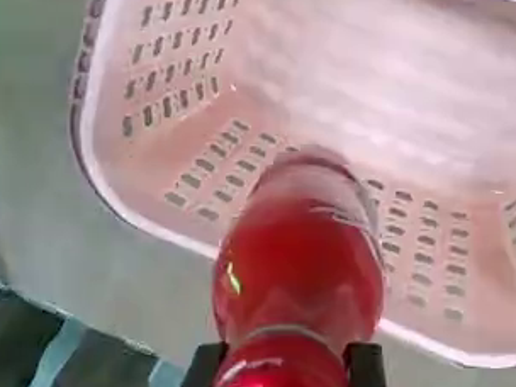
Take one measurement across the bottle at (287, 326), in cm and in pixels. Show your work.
True size: about 4.1 cm
Endpoints: (216, 323), (374, 330)
Apparent size = sqrt((374 - 216)^2 + (330 - 323)^2) = 158 px
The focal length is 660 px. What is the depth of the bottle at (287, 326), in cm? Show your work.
Depth = focal length * true size / apparent size = 660 * 4.1 / 158 = 17.1 cm
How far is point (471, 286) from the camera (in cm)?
42.0
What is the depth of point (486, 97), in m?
0.469
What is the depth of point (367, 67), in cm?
47.9
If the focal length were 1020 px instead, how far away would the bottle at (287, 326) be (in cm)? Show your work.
Depth = focal length * true size / apparent size = 1020 * 4.1 / 158 = 26.5 cm
